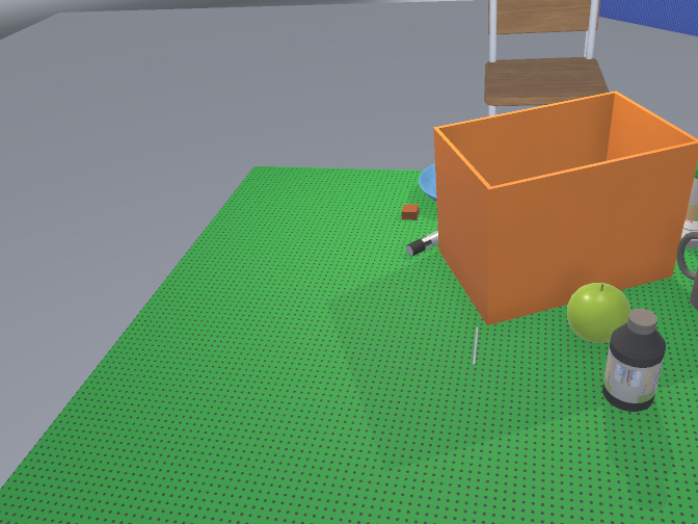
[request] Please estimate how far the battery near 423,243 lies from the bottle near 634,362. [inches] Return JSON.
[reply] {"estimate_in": 16.8}
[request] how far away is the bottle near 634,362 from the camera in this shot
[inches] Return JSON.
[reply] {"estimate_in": 27.6}
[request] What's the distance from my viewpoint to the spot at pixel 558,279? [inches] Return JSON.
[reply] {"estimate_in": 34.6}
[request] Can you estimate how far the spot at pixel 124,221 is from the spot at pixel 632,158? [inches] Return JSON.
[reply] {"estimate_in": 93.6}
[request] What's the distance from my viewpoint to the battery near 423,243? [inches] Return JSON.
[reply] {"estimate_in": 41.3}
